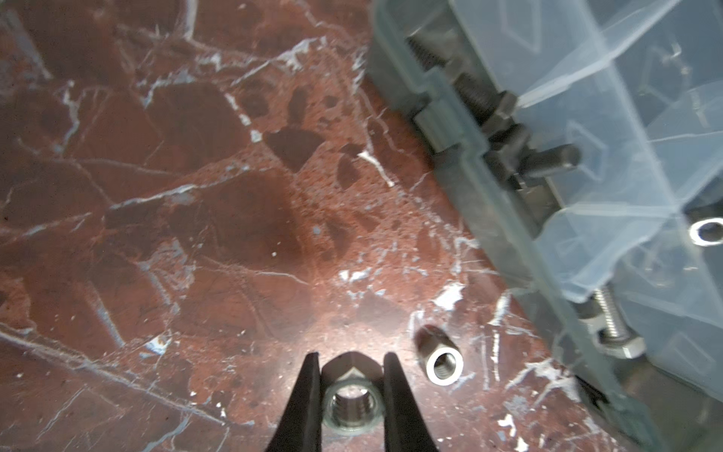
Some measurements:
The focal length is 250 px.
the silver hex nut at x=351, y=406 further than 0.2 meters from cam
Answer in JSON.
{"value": false}

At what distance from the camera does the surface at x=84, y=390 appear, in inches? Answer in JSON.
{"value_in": 5.4}

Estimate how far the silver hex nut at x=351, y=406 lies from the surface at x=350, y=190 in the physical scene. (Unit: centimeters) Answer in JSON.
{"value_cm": 10.0}

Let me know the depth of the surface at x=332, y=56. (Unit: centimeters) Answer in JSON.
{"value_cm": 14.3}

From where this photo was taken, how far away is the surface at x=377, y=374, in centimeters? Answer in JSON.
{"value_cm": 8.1}

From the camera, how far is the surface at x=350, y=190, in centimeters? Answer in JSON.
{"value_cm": 15.1}

